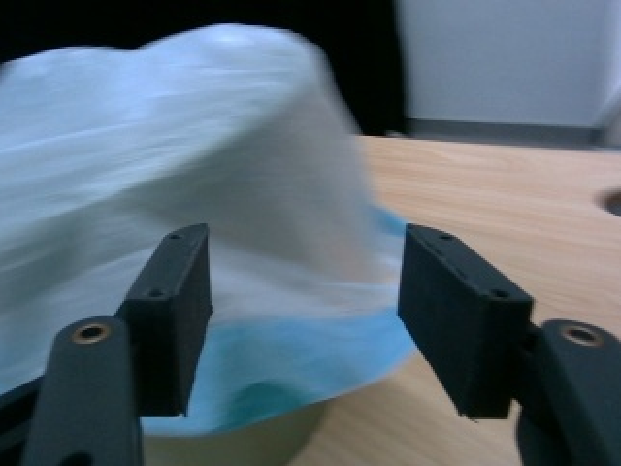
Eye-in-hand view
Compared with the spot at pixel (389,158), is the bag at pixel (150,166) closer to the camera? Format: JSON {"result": true}
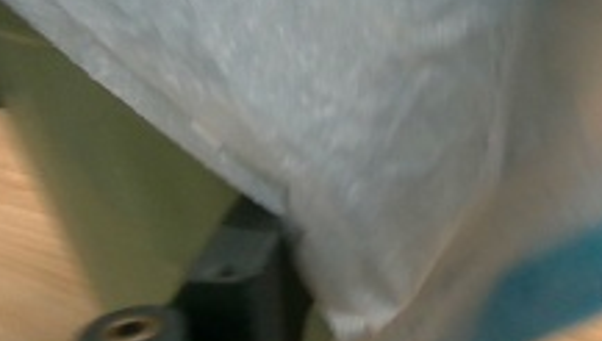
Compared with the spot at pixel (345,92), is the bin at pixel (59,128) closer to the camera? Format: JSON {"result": false}
